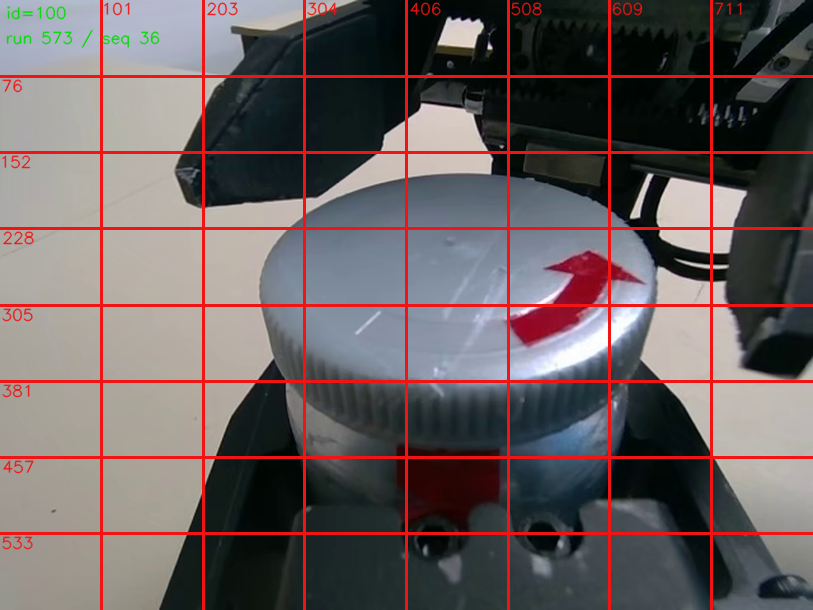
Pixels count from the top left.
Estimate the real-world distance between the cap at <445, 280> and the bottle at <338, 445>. 2.9cm.
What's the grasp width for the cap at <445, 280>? 5.5cm.
